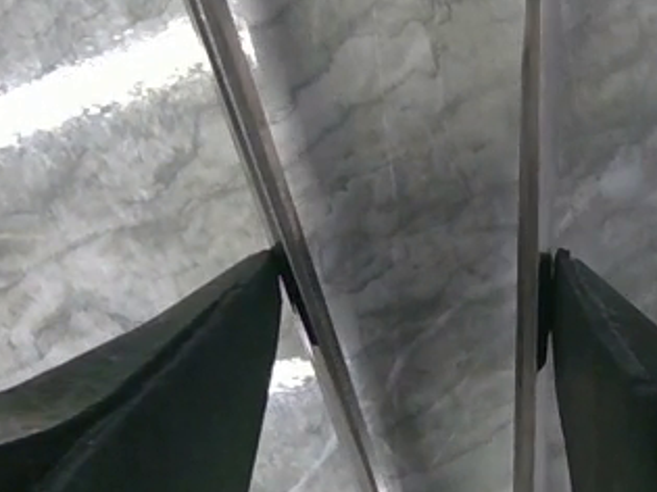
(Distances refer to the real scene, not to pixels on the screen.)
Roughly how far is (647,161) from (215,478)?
0.323ft

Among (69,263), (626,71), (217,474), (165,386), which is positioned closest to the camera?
(165,386)

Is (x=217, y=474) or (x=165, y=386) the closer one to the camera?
(x=165, y=386)

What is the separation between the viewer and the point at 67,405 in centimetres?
8.7

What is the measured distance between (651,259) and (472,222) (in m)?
0.04

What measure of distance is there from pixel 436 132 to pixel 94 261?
0.243 ft

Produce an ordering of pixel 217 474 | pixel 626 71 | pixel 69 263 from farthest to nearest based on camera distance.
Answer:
pixel 69 263, pixel 626 71, pixel 217 474

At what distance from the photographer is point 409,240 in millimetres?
165

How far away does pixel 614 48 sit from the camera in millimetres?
150

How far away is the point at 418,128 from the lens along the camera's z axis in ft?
0.52

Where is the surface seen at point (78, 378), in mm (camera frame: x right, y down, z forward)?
(-27, 14, 96)

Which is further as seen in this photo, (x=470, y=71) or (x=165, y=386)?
(x=470, y=71)

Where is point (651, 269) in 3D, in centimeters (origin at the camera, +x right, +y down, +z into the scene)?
(6.5, 0.5, 16.0)

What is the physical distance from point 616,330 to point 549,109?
64mm

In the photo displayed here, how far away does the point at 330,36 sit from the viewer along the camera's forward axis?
156 millimetres

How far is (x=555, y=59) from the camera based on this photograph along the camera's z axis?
152mm

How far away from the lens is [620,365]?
0.301ft

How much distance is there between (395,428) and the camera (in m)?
0.18

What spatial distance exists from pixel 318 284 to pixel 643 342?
0.270 feet

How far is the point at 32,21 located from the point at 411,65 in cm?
7.3

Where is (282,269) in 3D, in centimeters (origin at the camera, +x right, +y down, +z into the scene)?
(-0.9, 0.5, 16.9)

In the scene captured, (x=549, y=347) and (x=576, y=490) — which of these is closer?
(x=576, y=490)

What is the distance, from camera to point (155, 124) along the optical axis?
0.17m
